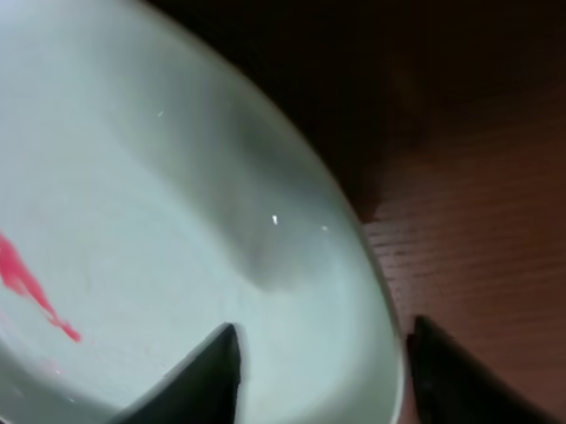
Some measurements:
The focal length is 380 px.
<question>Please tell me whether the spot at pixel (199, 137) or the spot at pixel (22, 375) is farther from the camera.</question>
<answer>The spot at pixel (22, 375) is further.</answer>
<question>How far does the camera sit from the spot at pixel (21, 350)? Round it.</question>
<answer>Close to 17 cm.</answer>
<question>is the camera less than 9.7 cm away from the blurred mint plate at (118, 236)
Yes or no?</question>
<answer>no</answer>
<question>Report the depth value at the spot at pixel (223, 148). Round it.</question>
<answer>Looks like 12 cm.</answer>
